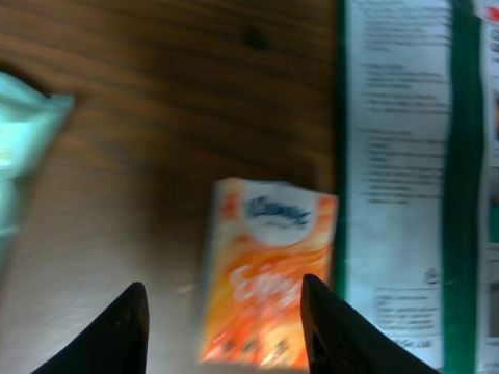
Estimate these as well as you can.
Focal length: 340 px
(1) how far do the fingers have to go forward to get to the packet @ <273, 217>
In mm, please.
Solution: 50
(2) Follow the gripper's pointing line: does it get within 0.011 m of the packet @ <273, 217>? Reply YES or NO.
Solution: NO.
